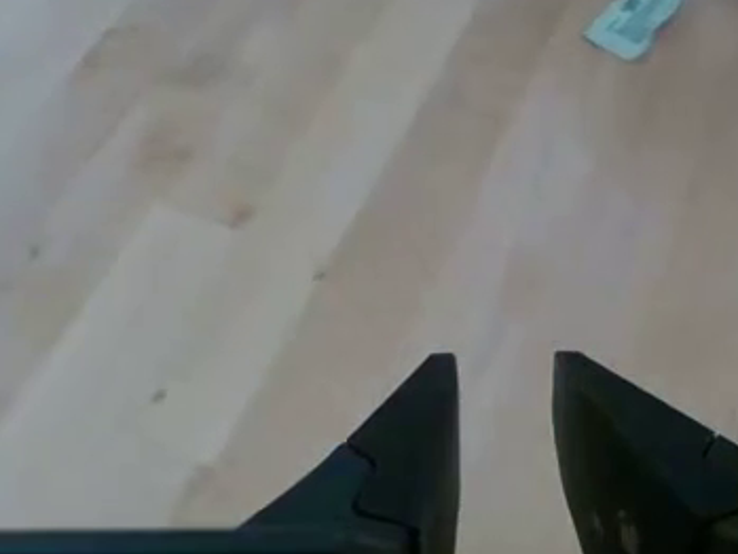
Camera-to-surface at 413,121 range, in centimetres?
Approximately 34.5 cm.

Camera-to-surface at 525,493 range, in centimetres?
Approximately 25.9 cm.

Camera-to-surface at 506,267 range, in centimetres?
Approximately 30.2 cm.

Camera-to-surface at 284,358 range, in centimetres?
Approximately 29.6 cm.

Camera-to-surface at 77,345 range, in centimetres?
Approximately 31.1 cm.

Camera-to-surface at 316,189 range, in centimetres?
Approximately 33.3 cm.

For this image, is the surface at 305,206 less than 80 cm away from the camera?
Yes.

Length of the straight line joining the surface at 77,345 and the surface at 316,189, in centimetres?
Approximately 12.6 cm.

